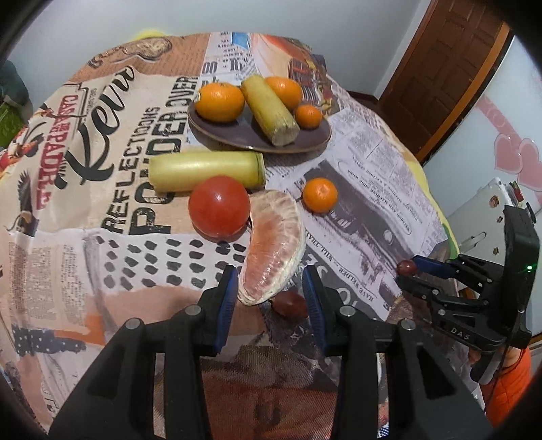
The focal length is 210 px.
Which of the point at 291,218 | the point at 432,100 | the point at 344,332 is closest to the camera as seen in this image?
the point at 344,332

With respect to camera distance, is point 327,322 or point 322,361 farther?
point 322,361

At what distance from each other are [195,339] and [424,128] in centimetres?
213.4

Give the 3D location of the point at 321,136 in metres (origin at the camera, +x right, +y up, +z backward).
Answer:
(0.066, 0.108, -0.253)

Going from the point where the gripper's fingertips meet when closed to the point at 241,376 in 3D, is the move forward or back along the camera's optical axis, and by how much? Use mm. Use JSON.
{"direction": "back", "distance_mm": 32}

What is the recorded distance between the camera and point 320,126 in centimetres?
27.4

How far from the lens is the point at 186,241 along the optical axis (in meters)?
0.157

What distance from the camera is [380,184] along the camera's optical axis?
0.835 feet

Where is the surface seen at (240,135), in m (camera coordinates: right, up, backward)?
(-0.037, 0.096, -0.228)

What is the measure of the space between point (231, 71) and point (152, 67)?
169mm

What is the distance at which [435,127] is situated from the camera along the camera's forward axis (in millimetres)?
1279

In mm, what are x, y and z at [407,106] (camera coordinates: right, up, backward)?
(1301, 1076, -1469)

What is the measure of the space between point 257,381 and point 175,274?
95 millimetres

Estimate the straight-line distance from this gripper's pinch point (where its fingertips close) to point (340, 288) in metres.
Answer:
0.072

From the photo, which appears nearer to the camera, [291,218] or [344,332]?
[344,332]

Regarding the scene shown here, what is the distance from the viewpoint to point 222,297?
0.290 feet

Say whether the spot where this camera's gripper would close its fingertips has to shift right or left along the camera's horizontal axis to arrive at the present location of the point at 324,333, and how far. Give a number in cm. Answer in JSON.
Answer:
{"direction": "right", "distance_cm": 2.0}

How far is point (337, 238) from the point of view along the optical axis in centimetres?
19.4

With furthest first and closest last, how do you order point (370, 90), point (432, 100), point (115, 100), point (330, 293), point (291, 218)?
point (370, 90)
point (432, 100)
point (115, 100)
point (291, 218)
point (330, 293)

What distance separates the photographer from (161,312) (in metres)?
0.116

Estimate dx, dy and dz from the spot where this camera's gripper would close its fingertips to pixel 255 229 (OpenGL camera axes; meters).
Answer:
(-0.012, 0.026, -0.038)

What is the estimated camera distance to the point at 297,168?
0.751ft

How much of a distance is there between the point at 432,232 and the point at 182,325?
0.318 meters

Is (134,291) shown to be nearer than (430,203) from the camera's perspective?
Yes

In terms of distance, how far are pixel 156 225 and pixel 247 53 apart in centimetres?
44.1

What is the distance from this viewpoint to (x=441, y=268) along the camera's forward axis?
17.2 centimetres

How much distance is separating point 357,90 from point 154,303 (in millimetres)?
2290
